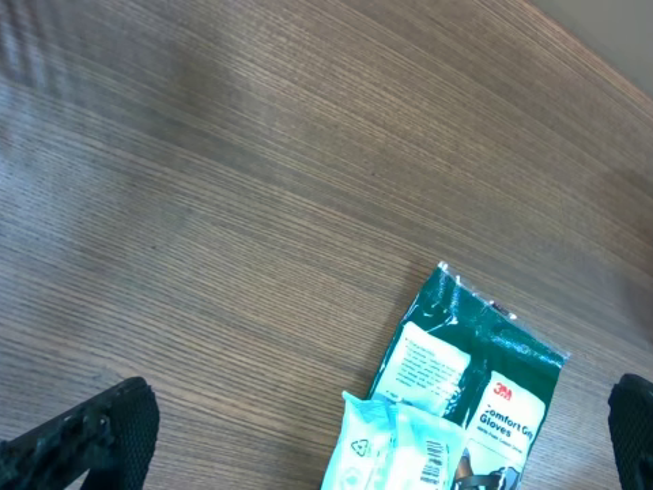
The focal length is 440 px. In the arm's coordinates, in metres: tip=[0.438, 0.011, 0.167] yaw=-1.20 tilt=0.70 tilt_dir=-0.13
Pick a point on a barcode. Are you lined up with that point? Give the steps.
Barcode: pixel (431, 470)
Going straight down, the gripper lands at: (268, 344)
Offset right in the image: about 0.092 m
Offset up in the image: about -0.072 m
Image right, in the arm's axes = (cos(yaw), sin(yaw)) = (cos(-1.20), sin(-1.20)) = (0.362, -0.932)
Image up, in the arm's axes = (-sin(yaw), cos(yaw)) = (0.932, 0.362)
Move = offset right * image right + offset up * image up = 0.092 * (0.362, -0.932) + (-0.072) * (0.932, 0.362) = (-0.034, -0.112) m
Target = tip + move = (0.438, 0.011) + (-0.034, -0.112) = (0.404, -0.101) m
Distance to move = sqrt((-0.034)^2 + (-0.112)^2) = 0.117 m
Lined up (within 0.02 m)? 0.117 >= 0.02, so no
